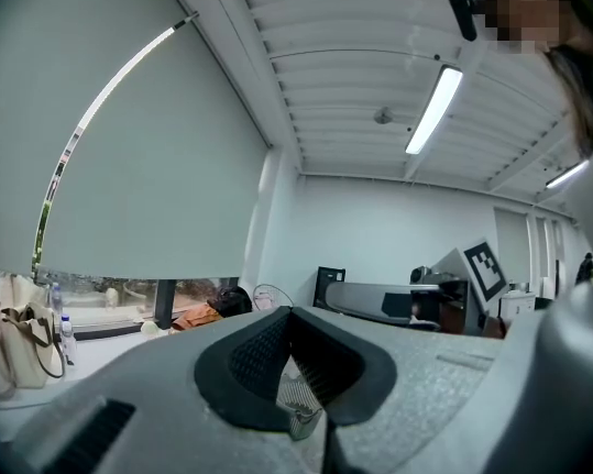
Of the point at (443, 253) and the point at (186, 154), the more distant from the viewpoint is the point at (443, 253).
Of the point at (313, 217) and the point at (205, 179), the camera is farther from the point at (313, 217).
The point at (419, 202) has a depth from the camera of 2.66 meters.
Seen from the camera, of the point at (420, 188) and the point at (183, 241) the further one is the point at (420, 188).
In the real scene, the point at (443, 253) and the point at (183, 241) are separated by 3.64 meters, point to point.
